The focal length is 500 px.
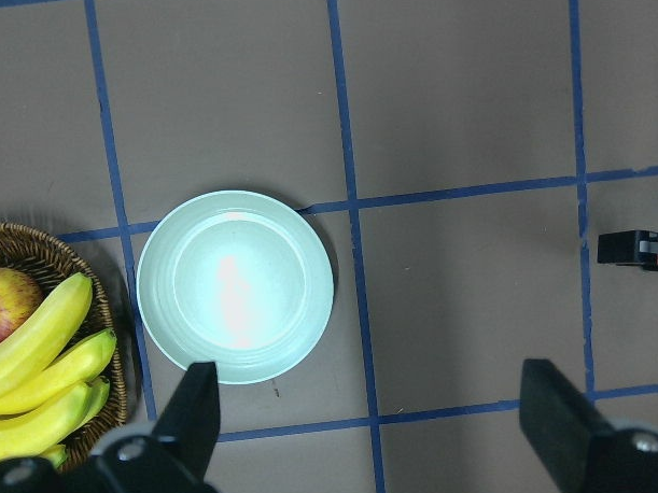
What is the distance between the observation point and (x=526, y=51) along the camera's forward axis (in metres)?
0.507

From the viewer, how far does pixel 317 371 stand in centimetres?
54.3

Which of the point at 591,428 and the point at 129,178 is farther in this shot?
the point at 129,178

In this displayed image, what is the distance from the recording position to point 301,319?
0.524 m

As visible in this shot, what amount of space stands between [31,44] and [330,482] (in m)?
0.552

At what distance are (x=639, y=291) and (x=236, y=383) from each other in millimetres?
439

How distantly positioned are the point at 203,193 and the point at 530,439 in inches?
17.22

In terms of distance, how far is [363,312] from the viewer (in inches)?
21.10

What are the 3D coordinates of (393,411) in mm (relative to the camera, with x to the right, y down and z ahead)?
(71, 181, 549)

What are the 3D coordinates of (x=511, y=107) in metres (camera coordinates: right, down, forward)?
(0.186, -0.142, 0.513)

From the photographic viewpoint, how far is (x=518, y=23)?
50.4cm

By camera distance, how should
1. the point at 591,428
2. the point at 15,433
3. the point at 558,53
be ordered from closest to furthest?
the point at 591,428 → the point at 15,433 → the point at 558,53

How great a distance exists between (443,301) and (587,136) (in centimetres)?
22.7

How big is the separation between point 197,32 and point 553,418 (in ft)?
1.613

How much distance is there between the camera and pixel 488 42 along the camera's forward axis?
50.6 cm

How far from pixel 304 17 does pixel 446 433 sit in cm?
46.3

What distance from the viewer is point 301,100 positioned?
51.0 centimetres

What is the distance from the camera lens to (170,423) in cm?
11.1

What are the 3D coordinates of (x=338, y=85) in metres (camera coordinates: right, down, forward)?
(0.010, -0.162, 0.509)

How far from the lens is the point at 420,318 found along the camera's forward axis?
1.763 feet

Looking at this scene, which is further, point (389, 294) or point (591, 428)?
point (389, 294)

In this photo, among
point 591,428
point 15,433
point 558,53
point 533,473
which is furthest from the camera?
point 533,473
